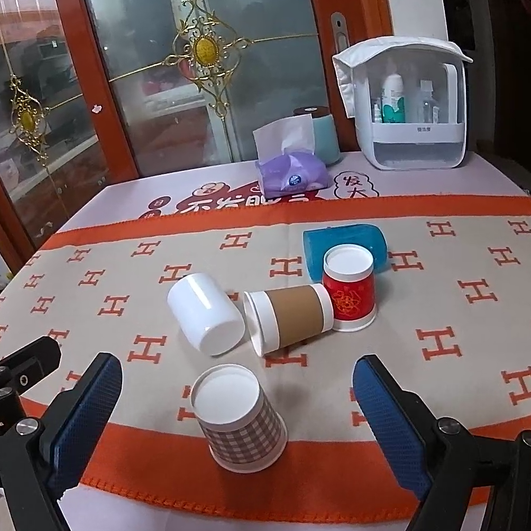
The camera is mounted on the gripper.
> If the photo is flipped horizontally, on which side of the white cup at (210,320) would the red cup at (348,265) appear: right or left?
Left
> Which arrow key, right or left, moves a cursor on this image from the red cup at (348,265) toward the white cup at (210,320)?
Left
